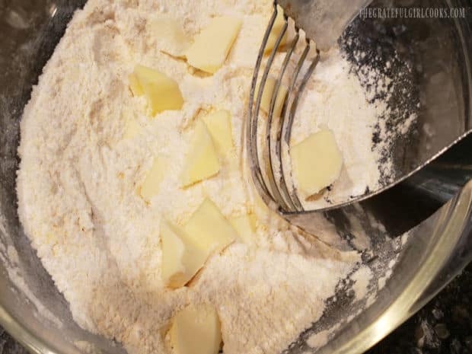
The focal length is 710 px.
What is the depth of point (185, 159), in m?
0.303
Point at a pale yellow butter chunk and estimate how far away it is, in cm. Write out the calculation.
Pixel: (317, 162)
Opposite edges: (306, 196), (326, 129)
Size in the image = √((326 - 306)² + (196 - 129)²) = 70 px
True size ≈ 3.0 cm
Depth = focal length × true size / size in the image = 710 × 3.0 / 70 = 30.4 cm
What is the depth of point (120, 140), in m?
0.307
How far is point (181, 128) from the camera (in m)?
0.309
